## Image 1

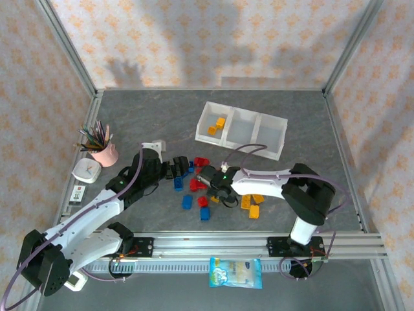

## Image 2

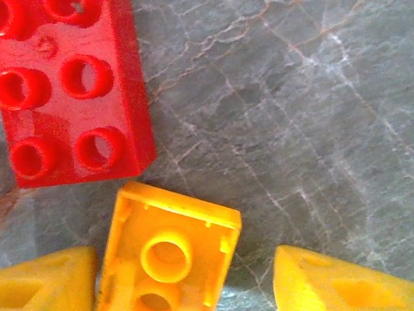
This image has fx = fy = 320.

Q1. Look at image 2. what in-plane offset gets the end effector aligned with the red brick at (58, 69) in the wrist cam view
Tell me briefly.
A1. That's 2.8 cm left and 5.5 cm up.

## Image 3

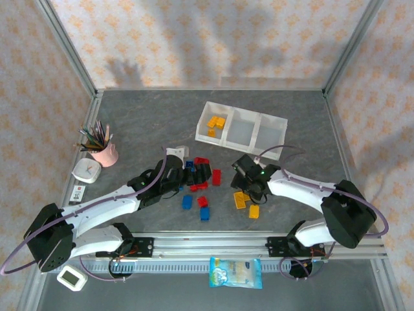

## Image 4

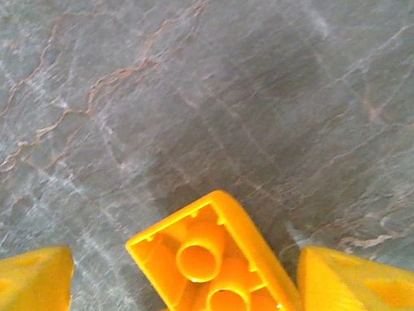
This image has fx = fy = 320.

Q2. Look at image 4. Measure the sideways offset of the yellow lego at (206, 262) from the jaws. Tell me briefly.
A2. For the yellow lego at (206, 262): 0.6 cm right.

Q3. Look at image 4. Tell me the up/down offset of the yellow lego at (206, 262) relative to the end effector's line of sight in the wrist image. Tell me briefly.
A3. You need 0.2 cm down.

